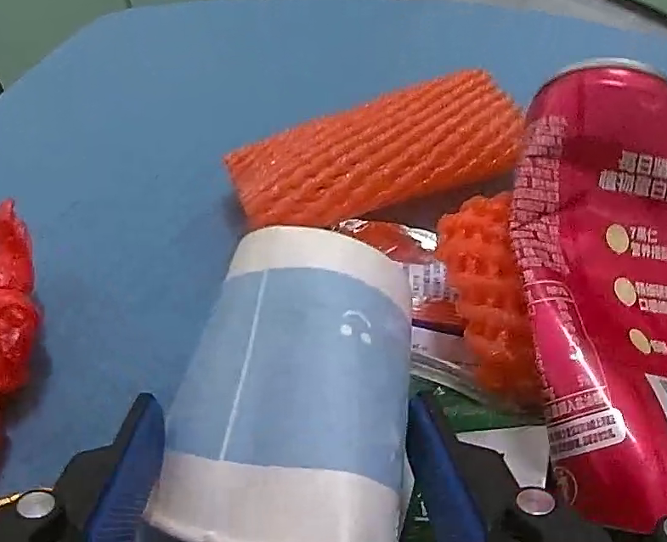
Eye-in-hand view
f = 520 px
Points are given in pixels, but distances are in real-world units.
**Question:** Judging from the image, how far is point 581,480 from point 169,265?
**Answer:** 17.0 cm

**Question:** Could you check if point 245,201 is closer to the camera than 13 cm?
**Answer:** No

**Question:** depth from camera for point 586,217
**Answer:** 12.5 cm

